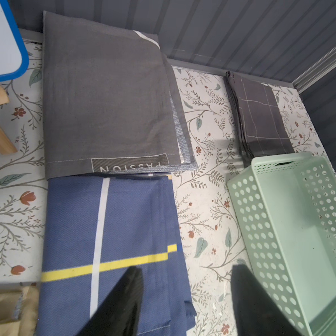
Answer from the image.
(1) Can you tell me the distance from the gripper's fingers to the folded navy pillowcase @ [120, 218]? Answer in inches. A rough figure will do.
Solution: 7 inches, roughly.
